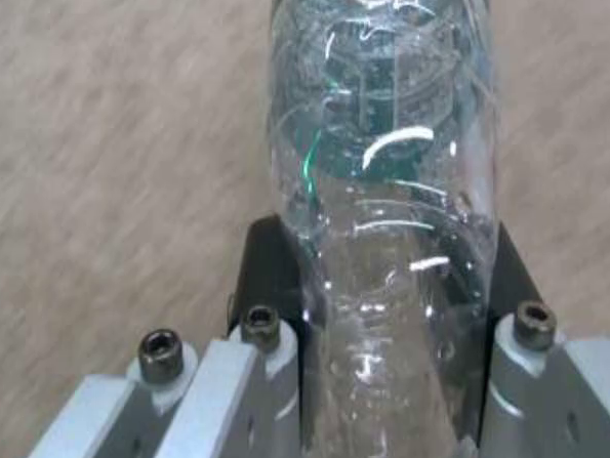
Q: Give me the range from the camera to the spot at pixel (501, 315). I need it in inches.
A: 3.7
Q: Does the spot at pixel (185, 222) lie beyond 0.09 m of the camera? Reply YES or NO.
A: YES
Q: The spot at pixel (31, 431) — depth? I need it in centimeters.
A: 14.4
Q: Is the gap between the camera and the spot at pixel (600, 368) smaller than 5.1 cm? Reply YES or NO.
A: NO
